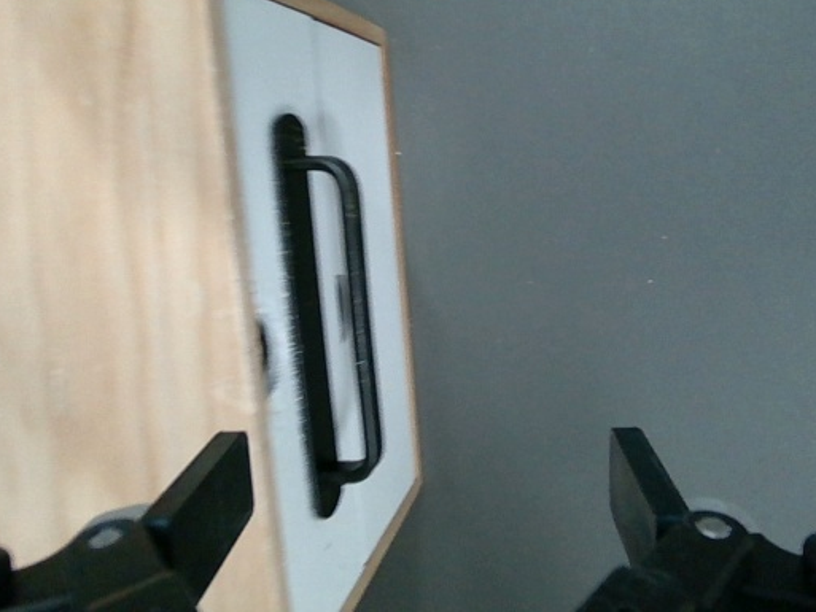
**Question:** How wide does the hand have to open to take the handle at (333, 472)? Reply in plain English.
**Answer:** That'd be about 3.7cm.

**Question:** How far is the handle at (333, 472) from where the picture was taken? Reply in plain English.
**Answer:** Its depth is about 31.5cm.

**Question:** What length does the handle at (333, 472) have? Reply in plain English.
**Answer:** It's about 16.7cm long.

